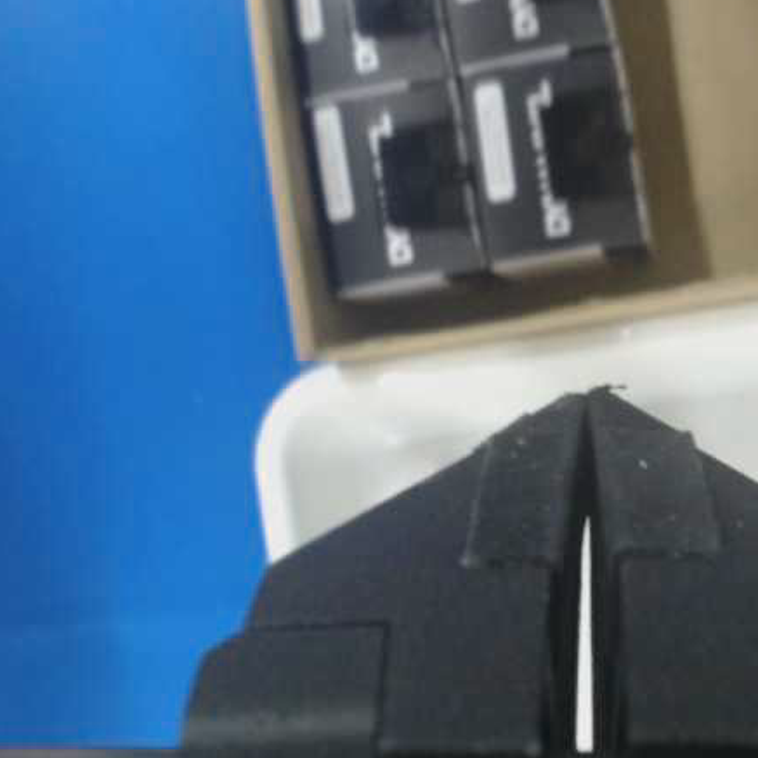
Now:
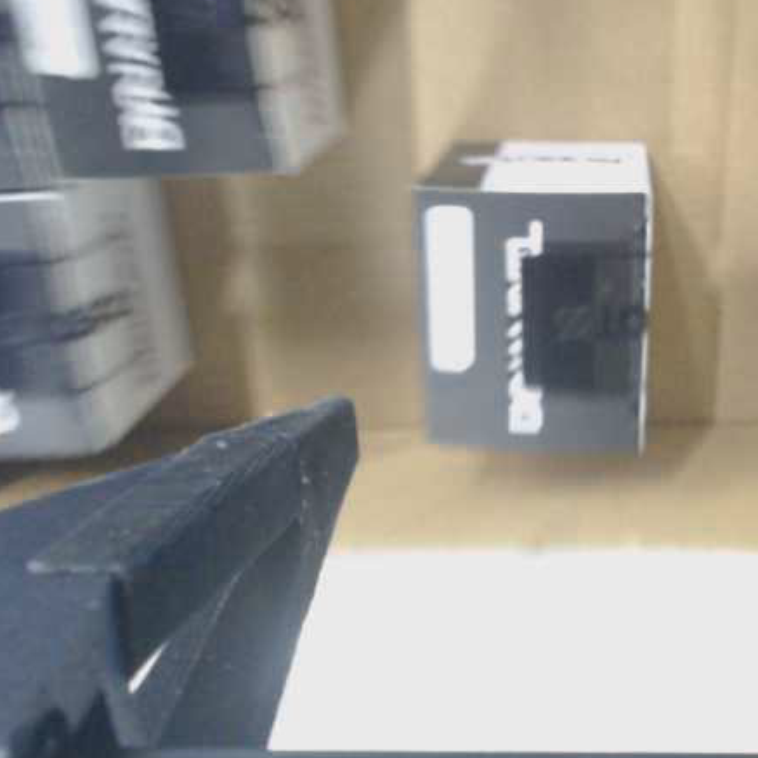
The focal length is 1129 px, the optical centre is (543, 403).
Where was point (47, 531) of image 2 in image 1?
on the gripper
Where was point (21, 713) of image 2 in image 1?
on the gripper
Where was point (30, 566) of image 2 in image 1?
on the gripper
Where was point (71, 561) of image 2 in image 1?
on the gripper
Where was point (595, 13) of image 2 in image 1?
out of view
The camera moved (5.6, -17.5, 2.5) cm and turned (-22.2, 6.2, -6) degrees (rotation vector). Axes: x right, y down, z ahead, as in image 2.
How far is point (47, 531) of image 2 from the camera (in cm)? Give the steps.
In image 1: it moves with the camera, so can't triangulate
Depth ≈ 9.9 cm
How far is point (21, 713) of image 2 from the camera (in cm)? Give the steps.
In image 1: it moves with the camera, so can't triangulate
Depth ≈ 8.0 cm
